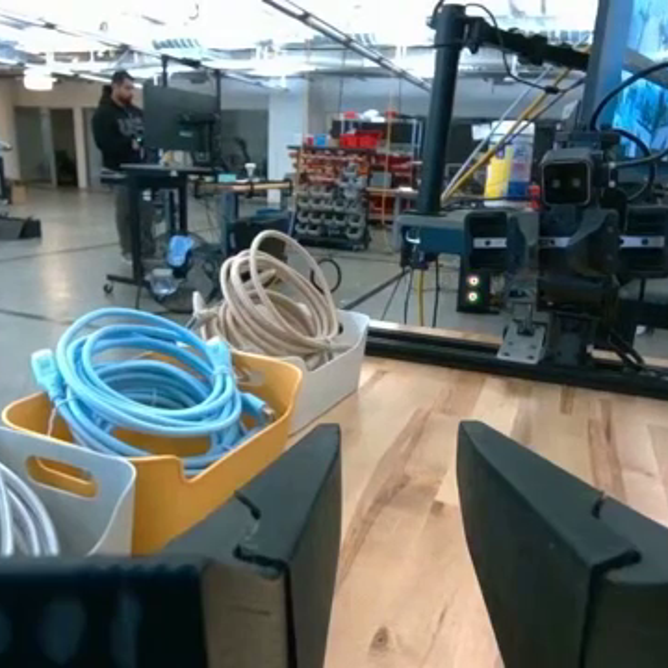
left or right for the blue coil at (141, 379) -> left
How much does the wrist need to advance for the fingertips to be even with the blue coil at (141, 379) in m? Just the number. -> 0.30
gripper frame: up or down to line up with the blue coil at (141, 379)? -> down
